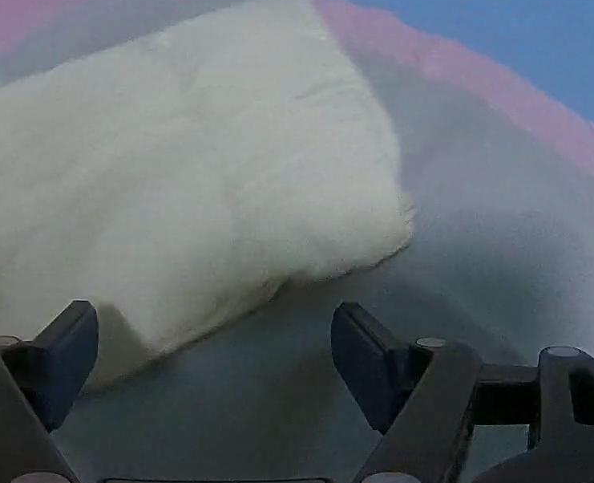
> What's the distance to the spot at (464, 70) from the camera position? I need it in cm. Roughly is fine. Just the number.
23
> What's the distance to the spot at (510, 95) from the camera position? I need it in cm. Roughly is fine. Just the number.
22
> What's the distance to the spot at (486, 302) from the camera position? I need it in cm. Roughly is fine. Just the number.
18
> What's the distance to the spot at (490, 174) from the camera position? I need it in cm. Roughly is fine. Just the number.
20
> What's the distance to the spot at (264, 389) from the camera position? I need it in cm. Roughly is fine. Just the number.
17
> What's the distance to the spot at (119, 168) from the camera position? I need it in cm. Roughly is fine. Just the number.
21
> distance camera the spot at (6, 156)
I need it in cm. Roughly is fine. Just the number.
22
> Tell me the distance between the spot at (119, 168) and the spot at (464, 70). I need it in cm. Roughly is fine. Just the number.
14
